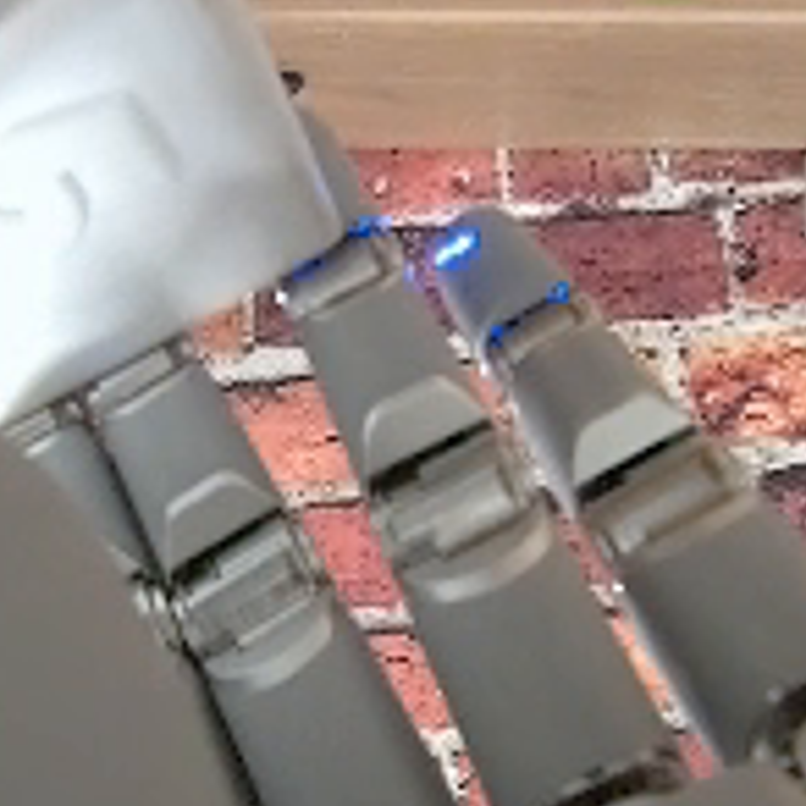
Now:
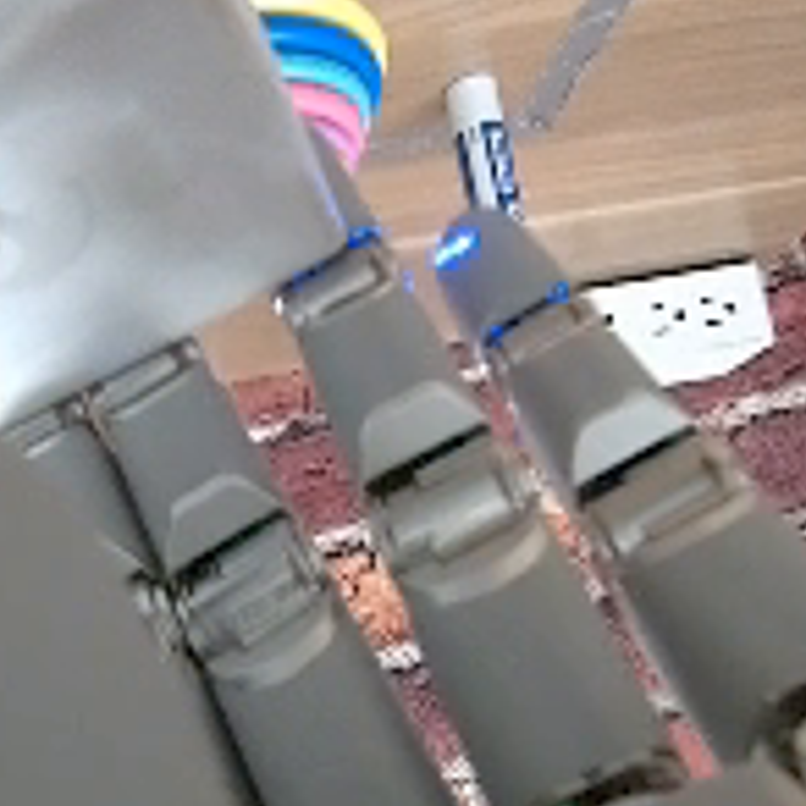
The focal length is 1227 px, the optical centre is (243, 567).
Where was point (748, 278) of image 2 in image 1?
out of view
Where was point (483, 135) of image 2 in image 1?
out of view
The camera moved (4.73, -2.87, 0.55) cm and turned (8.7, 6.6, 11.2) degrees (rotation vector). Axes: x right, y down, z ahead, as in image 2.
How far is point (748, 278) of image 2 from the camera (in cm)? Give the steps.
Same point in image 1: out of view, so can't triangulate
Depth ≈ 68.6 cm
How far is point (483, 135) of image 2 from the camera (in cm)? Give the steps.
Same point in image 1: out of view, so can't triangulate
Depth ≈ 42.3 cm
